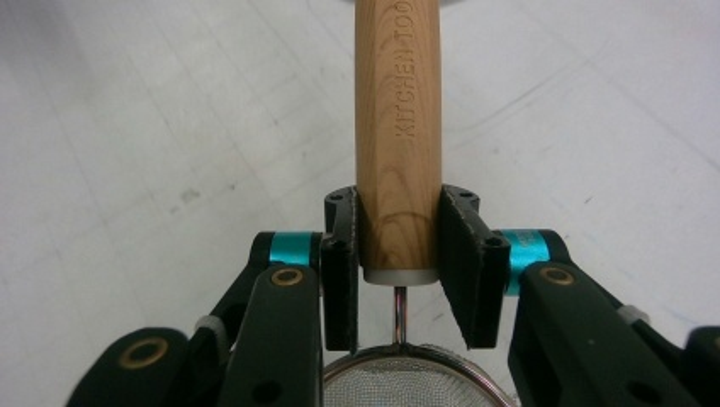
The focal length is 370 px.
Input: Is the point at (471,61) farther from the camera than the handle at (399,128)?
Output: Yes
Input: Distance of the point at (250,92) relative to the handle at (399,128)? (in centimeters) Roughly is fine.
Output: About 13 cm
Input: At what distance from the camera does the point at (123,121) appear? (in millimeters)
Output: About 197 mm
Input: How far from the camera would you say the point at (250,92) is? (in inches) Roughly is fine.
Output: About 8 in
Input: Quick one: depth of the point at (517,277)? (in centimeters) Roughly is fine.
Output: About 8 cm
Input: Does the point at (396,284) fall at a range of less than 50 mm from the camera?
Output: No
